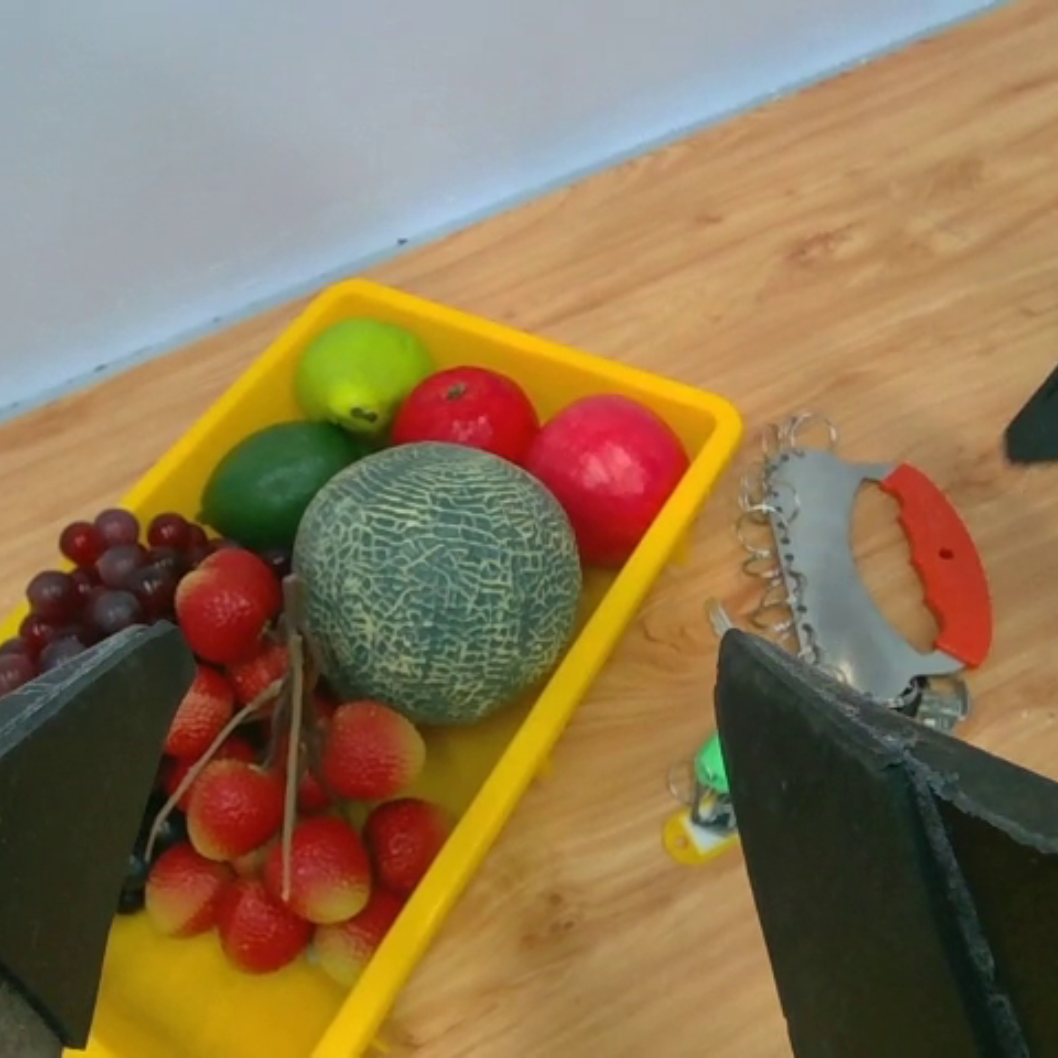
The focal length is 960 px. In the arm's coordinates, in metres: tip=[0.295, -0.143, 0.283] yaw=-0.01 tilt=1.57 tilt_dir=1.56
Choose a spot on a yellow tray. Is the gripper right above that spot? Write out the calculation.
Yellow tray: pixel (179, 1008)
Going straight down, the gripper lands at: (571, 1027)
Offset right in the picture ≈ -0.154 m
Offset up in the picture ≈ 0.010 m
Picture right, in the arm's axes = (cos(yaw), sin(yaw)) = (cos(-0.01), sin(-0.01)) = (1.000, -0.010)
Picture up, in the arm's axes = (-sin(yaw), cos(yaw)) = (0.010, 1.000)
Move = offset right · picture right + offset up · picture up = -0.154 · (1.000, -0.010) + 0.010 · (0.010, 1.000) = (-0.154, 0.012) m
New position = tip + move = (0.295, -0.143) + (-0.154, 0.012) = (0.141, -0.131) m
Distance to move = √((-0.154)² + 0.012²) = 0.154 m
Lined up (within 0.02 m)? 0.154 ≥ 0.02, so no
